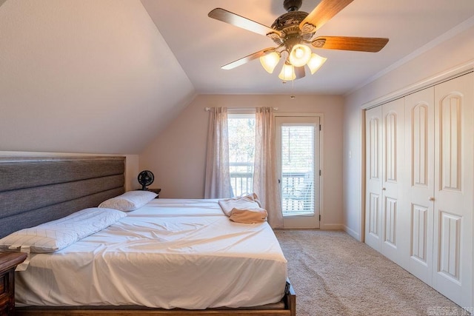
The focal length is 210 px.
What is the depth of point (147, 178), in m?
3.52
